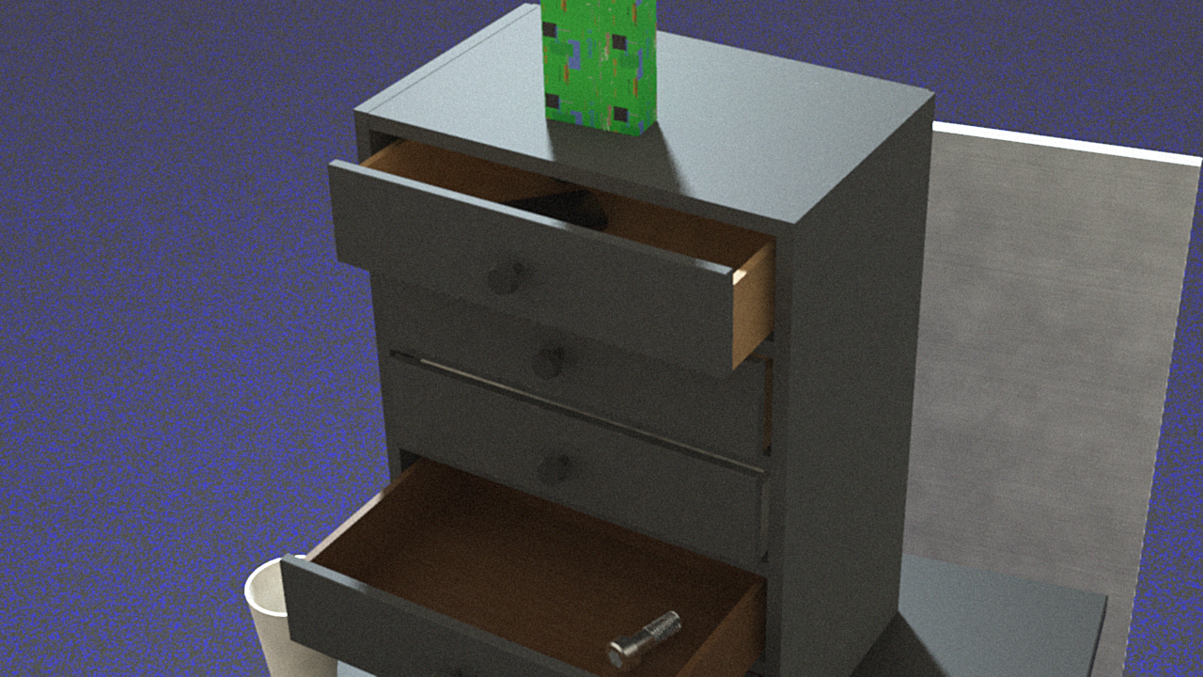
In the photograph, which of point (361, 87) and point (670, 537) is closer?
point (670, 537)

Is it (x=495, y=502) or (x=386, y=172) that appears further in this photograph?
(x=495, y=502)

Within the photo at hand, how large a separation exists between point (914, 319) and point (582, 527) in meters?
0.387

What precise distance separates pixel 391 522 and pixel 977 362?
0.818 m

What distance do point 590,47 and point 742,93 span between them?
0.533 ft

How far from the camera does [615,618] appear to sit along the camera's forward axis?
1.814 metres

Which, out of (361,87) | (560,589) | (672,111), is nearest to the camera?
(672,111)

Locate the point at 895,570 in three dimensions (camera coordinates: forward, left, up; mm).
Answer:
(1972, -295, -233)

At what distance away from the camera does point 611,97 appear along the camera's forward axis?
164.2 centimetres

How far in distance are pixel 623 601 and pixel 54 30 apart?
4381 mm

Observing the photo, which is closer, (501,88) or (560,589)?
(501,88)

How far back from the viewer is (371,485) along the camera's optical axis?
3.789 m

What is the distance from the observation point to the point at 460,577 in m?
1.870

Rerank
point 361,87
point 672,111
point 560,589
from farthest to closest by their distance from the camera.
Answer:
point 361,87 > point 560,589 > point 672,111

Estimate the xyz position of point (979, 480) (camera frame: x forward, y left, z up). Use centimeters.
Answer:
(243.6, -46.9, -17.5)

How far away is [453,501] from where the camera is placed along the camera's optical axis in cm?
197.1

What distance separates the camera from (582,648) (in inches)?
70.06

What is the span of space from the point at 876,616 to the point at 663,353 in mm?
531

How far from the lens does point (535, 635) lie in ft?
5.894

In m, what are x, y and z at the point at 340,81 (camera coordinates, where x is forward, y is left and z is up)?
(5.390, 0.716, 0.706)

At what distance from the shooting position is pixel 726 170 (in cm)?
159.4

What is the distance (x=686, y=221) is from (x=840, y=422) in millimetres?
225

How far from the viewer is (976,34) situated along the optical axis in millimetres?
5560
